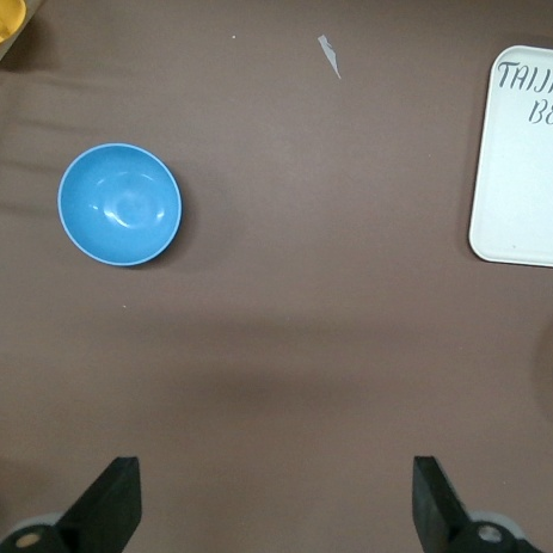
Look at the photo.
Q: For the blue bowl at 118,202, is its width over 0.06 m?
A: yep
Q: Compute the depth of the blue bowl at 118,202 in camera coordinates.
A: 0.552 m
